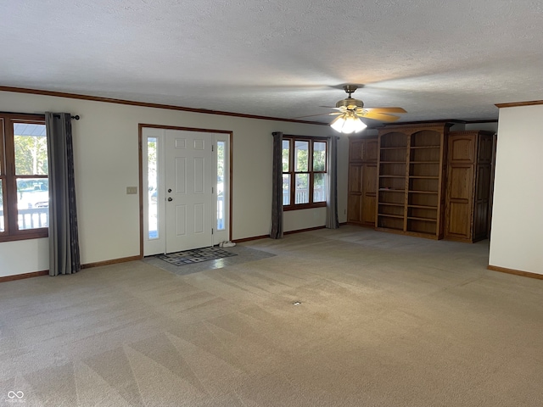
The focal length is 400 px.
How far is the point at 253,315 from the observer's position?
13.2 feet

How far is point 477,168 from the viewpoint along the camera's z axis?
7695mm

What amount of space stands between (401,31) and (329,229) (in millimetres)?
6666

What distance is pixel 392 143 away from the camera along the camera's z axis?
903 centimetres

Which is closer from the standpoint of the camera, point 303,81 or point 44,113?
point 303,81

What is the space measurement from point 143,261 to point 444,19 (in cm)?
512

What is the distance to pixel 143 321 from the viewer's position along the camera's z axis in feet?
12.7

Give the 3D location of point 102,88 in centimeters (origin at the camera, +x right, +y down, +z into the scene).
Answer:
(-205, -139, 489)

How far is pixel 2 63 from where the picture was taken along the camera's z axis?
3660 mm

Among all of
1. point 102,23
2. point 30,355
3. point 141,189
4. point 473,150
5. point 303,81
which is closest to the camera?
point 102,23

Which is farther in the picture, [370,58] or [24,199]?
[24,199]

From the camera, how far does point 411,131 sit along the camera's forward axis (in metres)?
8.32

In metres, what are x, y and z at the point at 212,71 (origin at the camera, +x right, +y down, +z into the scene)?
(-0.57, -1.27, 3.88)

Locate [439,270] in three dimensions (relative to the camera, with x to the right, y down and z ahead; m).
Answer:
(2.39, 0.96, 5.75)

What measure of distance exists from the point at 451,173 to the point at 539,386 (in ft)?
19.0

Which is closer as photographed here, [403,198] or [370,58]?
[370,58]

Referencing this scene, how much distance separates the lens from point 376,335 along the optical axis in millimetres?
3621

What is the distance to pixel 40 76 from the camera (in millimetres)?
4246

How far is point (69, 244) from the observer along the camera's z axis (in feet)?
17.5

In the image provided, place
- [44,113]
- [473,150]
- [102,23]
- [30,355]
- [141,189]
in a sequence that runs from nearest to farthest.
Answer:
[102,23], [30,355], [44,113], [141,189], [473,150]

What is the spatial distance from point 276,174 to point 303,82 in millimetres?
3625

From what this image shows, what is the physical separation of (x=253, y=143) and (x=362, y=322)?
14.7 ft

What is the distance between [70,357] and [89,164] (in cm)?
315
